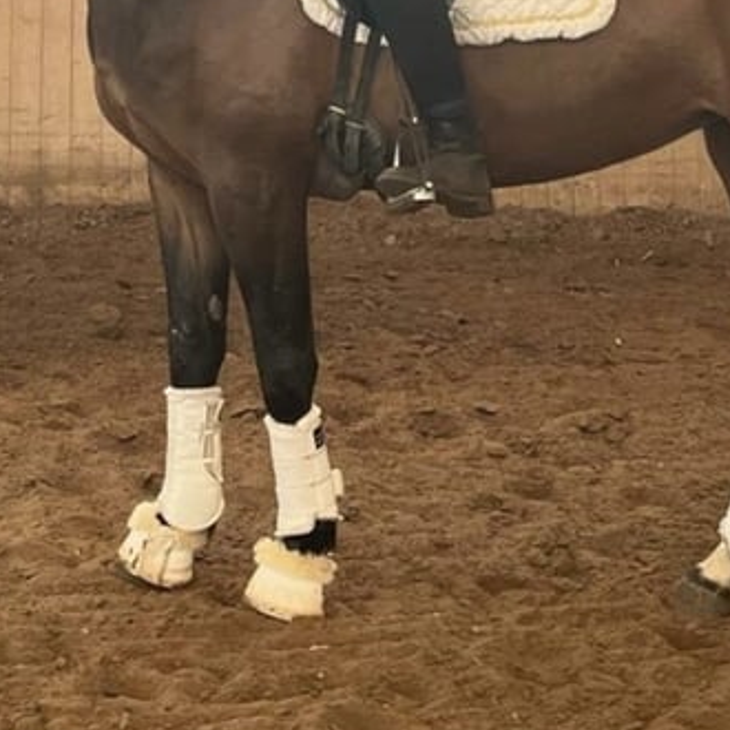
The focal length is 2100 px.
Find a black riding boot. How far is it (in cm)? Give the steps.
Position in the image: (443, 169)
Edges: (403, 211), (476, 124)
Span in the image = sqrt((476 - 403)**2 + (211 - 124)**2) = 114 px
Actual span ~ 22.8 cm
Depth = focal length * actual span / span in the image = 2100 * 22.8 / 114 = 420.0 cm
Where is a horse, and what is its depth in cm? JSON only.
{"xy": [246, 76], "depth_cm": 425.2}
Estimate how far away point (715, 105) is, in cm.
433.8
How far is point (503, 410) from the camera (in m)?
4.850
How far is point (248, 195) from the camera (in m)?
4.234
